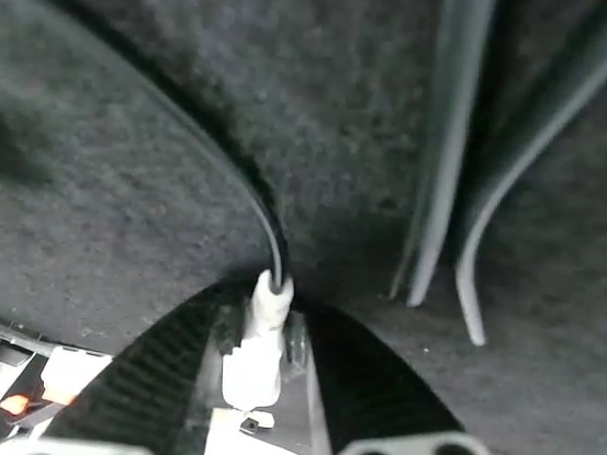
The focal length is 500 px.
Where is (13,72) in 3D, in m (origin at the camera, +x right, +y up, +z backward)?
(-0.044, 0.024, -0.075)

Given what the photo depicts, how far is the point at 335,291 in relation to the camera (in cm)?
10.8

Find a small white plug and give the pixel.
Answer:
(251, 372)

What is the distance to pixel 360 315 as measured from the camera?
11.4 centimetres

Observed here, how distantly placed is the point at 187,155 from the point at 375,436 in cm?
5.6

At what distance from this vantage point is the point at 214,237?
10.4cm

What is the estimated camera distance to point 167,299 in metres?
0.15

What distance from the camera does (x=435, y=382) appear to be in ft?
0.46

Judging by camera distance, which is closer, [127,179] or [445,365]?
[127,179]

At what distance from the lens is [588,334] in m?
0.09

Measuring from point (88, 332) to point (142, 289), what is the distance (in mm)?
87

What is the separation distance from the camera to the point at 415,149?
66 mm

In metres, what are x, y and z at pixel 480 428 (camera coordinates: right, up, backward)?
(0.057, -0.065, -0.164)

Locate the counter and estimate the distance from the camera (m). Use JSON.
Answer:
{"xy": [322, 104], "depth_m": 0.063}

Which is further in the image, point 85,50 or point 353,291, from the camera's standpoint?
point 353,291

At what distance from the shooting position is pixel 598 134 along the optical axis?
0.06 metres

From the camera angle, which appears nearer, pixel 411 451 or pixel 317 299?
pixel 411 451

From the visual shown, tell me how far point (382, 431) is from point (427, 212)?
3.8cm

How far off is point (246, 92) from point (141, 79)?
1.5 centimetres
